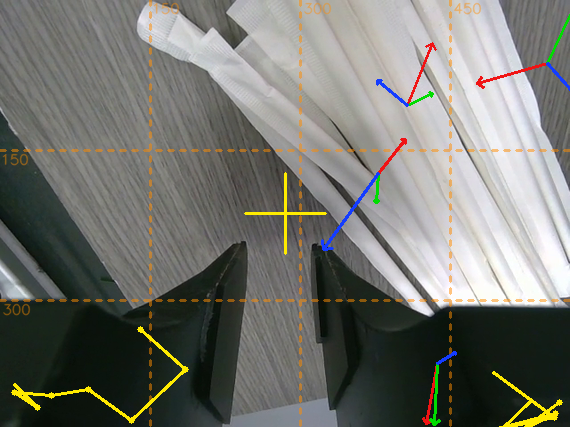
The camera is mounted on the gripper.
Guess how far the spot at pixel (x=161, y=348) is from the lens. 5.1 centimeters
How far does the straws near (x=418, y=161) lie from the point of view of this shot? 14.5 centimeters
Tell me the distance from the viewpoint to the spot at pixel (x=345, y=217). 16.6 centimeters
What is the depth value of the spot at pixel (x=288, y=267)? 18.5 centimeters
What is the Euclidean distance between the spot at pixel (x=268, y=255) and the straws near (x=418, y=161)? 8.4 centimeters
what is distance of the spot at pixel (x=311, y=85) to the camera 12.3 centimeters
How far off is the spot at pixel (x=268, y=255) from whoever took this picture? 17.8 centimeters
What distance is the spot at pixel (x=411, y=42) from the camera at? 12.0 centimeters
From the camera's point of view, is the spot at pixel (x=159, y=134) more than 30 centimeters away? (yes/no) No
